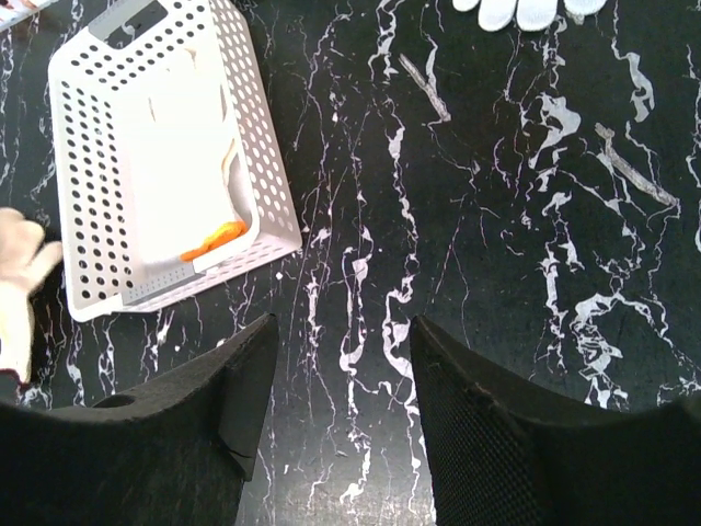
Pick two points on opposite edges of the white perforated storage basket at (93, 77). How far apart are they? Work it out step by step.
Actual size ≈ 21.8 cm
Edges: (56, 167), (274, 137)
Size in the image = √((274 - 56)² + (167 - 137)²) = 220 px
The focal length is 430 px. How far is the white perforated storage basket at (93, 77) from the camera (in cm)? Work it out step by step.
Depth = focal length · actual size / size in the image = 430 · 21.8 / 220 = 42.6 cm
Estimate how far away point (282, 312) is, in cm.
38.6
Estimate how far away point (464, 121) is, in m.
0.343
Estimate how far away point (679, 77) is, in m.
0.286
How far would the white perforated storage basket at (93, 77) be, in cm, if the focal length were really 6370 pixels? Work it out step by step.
Depth = focal length · actual size / size in the image = 6370 · 21.8 / 220 = 631.2 cm
